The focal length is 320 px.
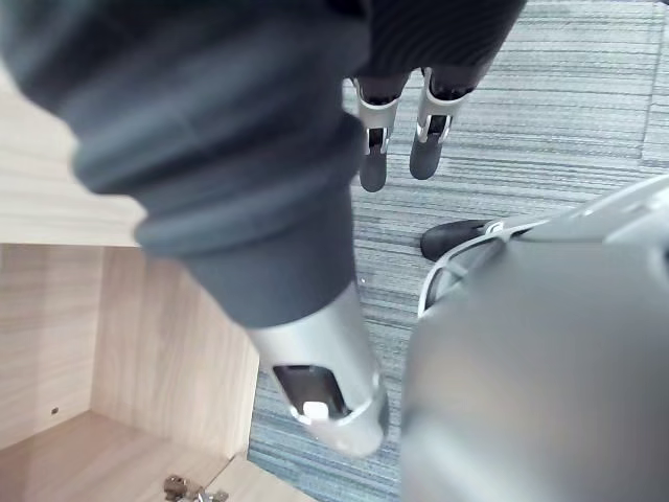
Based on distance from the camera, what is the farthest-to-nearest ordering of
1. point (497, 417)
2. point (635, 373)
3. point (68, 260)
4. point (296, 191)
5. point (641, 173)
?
1. point (68, 260)
2. point (641, 173)
3. point (635, 373)
4. point (497, 417)
5. point (296, 191)

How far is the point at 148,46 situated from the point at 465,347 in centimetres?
9.7

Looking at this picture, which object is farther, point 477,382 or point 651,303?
point 651,303

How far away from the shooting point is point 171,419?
2.065 ft

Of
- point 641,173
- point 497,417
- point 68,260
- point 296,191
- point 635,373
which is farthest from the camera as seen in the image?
point 68,260

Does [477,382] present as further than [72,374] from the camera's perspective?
No

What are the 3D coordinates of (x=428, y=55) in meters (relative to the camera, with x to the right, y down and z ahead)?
(0.024, -0.047, 0.073)

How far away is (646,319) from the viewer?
5.38 inches

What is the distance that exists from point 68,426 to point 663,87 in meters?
1.177

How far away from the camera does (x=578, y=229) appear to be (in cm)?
15.5

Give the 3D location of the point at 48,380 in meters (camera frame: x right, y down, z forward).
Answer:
(-0.519, 0.222, 0.591)

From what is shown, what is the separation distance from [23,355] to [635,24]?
113.1 cm

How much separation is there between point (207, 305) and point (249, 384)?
0.589 feet

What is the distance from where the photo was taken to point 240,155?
0.138 feet

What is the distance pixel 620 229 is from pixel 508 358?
10.1 cm

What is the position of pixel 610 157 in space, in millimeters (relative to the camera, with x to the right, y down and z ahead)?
(444, -162, 488)

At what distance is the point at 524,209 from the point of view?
0.525 metres

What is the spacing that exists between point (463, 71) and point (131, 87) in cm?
10.2

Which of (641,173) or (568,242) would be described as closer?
(568,242)

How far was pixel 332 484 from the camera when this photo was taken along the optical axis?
623 millimetres

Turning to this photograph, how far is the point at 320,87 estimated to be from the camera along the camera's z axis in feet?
0.146

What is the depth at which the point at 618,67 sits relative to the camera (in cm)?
48.0

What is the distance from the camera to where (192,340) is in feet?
2.021
